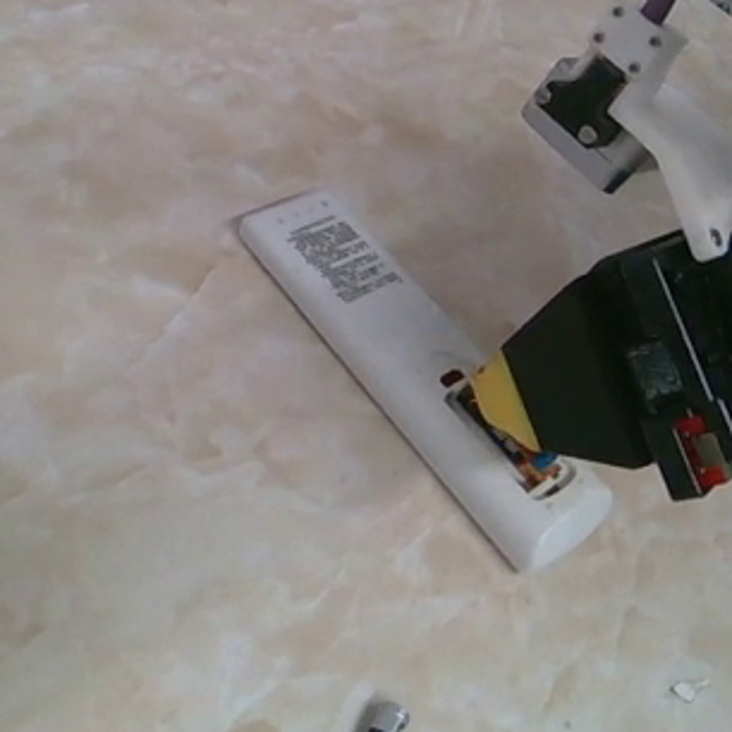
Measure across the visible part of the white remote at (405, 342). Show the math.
True size ≈ 18.1 cm
Edges: (287, 200), (573, 544)
Size in the image = √((573 − 287)² + (544 − 200)²) = 447 px
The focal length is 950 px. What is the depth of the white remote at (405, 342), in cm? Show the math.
Depth = focal length × true size / size in the image = 950 × 18.1 / 447 = 38.5 cm
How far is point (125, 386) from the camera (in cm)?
35.2
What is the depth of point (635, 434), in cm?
27.2
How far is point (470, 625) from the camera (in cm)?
32.0
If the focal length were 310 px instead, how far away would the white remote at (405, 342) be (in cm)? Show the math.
Depth = focal length × true size / size in the image = 310 × 18.1 / 447 = 12.6 cm
